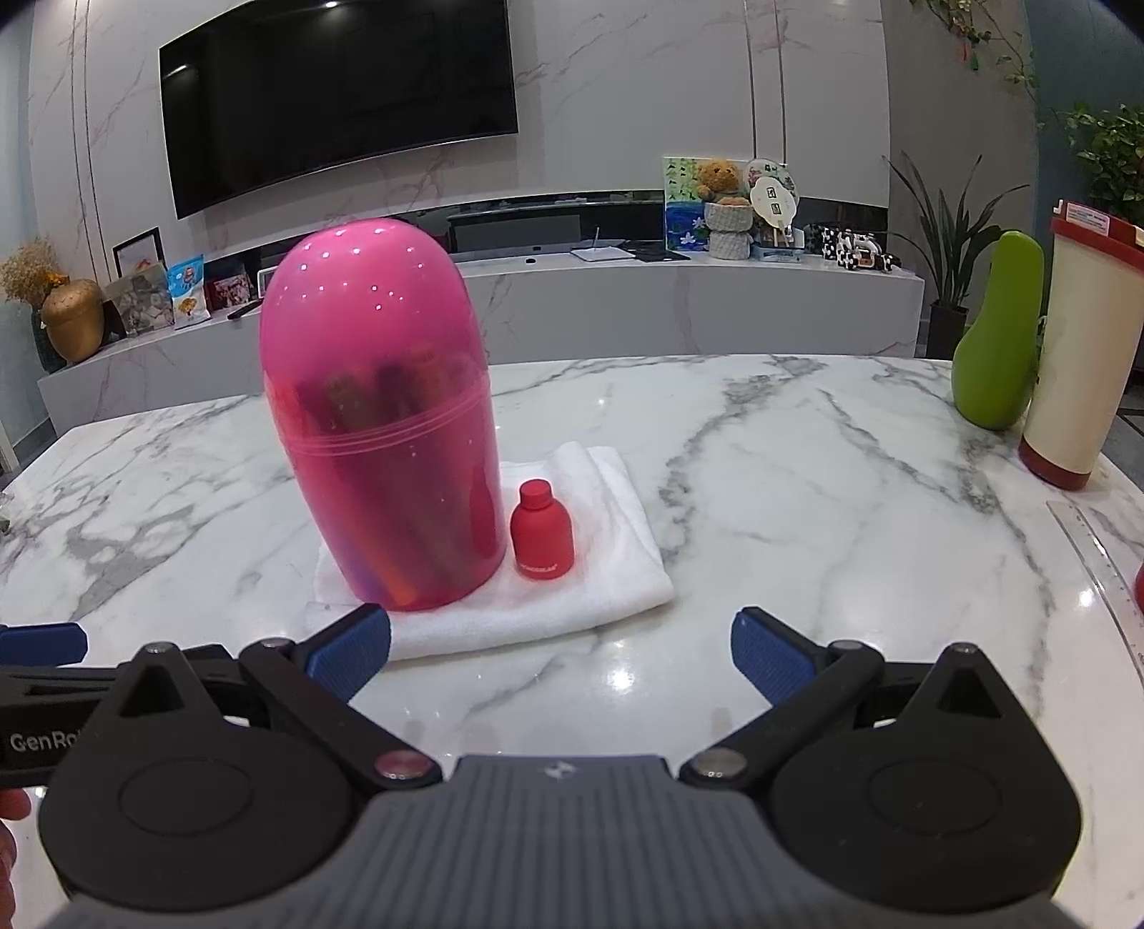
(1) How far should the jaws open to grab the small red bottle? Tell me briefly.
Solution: That'd be about 26 mm.
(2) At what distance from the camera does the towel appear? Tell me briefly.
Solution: 213 mm from the camera.
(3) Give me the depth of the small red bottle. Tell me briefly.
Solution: It's roughly 219 mm from the lens.
